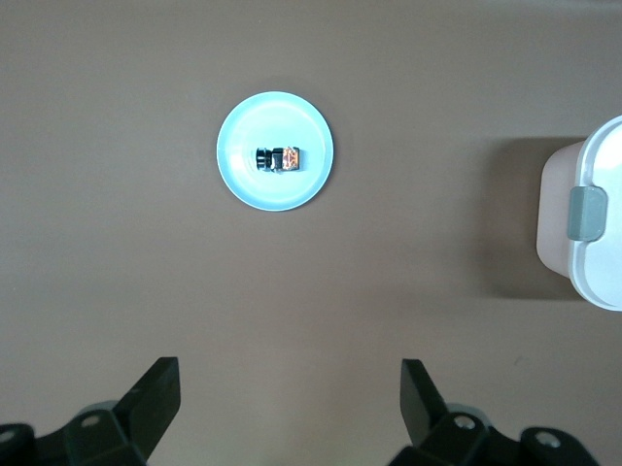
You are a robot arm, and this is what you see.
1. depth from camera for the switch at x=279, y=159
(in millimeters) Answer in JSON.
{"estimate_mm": 583}
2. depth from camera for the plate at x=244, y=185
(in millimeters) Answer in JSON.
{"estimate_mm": 611}
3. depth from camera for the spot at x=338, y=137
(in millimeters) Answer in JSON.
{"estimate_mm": 601}
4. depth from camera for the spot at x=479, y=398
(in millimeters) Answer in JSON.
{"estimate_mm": 638}
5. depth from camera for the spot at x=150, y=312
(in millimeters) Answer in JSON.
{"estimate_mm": 655}
